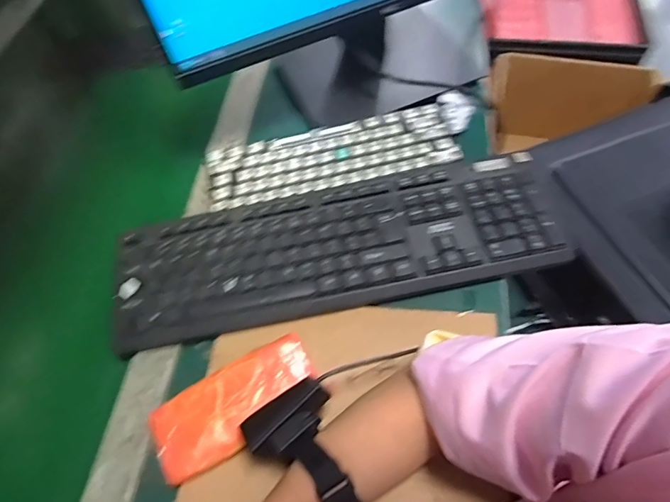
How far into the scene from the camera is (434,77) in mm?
591

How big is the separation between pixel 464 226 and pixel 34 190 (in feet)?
2.36

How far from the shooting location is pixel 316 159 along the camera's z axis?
0.51 meters

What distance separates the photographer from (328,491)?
1.000ft

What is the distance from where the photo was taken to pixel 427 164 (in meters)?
0.49

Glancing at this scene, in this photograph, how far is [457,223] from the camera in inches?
17.15

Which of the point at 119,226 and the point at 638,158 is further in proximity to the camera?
the point at 119,226

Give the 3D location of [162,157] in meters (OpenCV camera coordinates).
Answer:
(-0.348, -0.190, 0.890)

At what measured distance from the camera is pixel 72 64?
2.527ft

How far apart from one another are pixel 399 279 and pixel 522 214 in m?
0.14

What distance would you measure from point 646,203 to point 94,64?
90.8cm

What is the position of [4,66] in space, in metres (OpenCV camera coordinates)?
(-0.527, -0.295, 0.704)

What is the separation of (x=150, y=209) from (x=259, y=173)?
475 mm

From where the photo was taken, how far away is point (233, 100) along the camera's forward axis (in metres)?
0.59

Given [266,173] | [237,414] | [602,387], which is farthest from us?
[266,173]

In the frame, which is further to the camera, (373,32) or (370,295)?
(373,32)

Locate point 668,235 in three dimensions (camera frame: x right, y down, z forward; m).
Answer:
(0.418, -0.020, 0.552)

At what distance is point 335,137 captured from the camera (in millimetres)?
523

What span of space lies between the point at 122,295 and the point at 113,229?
486mm

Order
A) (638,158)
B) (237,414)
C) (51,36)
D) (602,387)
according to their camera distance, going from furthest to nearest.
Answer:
1. (51,36)
2. (638,158)
3. (237,414)
4. (602,387)

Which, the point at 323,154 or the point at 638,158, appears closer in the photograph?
the point at 323,154

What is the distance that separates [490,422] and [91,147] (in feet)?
2.72

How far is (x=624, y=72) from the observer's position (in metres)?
1.11
